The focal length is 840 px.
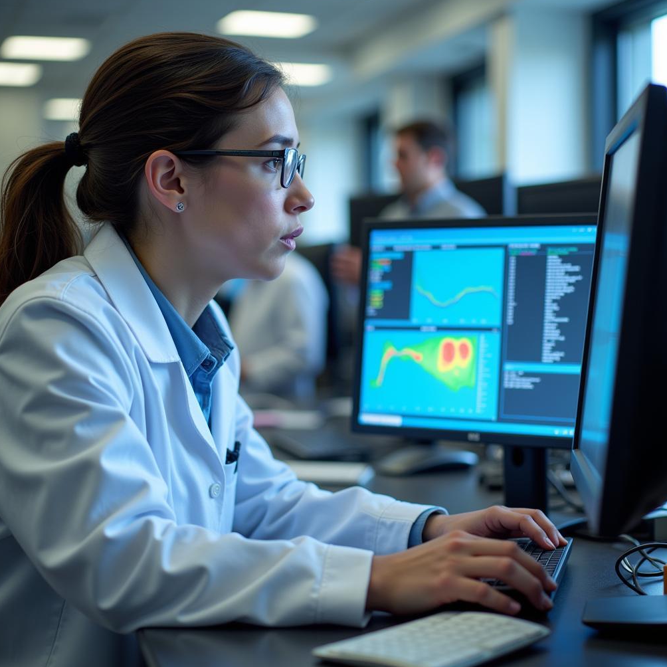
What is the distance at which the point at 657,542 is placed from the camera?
105 cm

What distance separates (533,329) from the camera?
122 cm

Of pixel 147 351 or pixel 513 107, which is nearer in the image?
pixel 147 351

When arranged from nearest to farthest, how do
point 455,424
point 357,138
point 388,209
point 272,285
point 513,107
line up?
1. point 455,424
2. point 388,209
3. point 272,285
4. point 513,107
5. point 357,138

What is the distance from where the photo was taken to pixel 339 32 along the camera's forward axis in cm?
692

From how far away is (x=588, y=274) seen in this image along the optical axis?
3.88ft

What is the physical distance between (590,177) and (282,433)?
1.01 m

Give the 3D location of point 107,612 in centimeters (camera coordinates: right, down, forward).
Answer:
(-21, 27, 80)

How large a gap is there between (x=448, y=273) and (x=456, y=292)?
34 millimetres

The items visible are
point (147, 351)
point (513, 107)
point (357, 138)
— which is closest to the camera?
point (147, 351)

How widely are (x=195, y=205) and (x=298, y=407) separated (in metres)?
1.68

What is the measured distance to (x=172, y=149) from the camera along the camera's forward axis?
108 centimetres

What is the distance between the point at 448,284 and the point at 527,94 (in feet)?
14.5

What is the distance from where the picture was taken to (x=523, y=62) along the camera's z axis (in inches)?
209

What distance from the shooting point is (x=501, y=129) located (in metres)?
5.47

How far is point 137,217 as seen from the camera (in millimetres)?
1132

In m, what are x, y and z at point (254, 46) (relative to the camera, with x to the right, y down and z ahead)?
(-0.12, -0.45, 1.31)

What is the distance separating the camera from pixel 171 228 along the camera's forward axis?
3.66 ft

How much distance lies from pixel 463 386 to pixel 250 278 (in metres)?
0.37

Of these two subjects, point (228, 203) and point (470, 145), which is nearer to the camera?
point (228, 203)

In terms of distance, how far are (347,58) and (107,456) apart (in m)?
7.25

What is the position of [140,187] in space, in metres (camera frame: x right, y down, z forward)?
(-0.26, -0.19, 1.12)

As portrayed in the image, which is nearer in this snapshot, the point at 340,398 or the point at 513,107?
the point at 340,398
